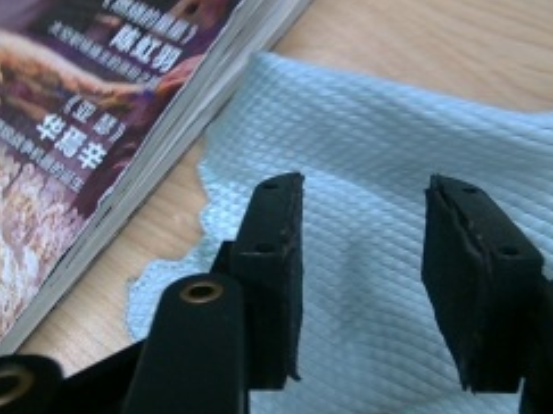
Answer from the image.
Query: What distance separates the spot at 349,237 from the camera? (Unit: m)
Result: Around 0.141m.
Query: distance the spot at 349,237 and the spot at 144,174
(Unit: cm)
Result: Approximately 6.2cm.
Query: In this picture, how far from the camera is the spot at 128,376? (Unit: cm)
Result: Around 7.1cm.
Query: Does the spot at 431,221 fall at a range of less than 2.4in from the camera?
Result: No.
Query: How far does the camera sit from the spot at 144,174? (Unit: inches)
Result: I'd estimate 5.8in.
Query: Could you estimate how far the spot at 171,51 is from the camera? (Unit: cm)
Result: It's roughly 14.7cm from the lens.
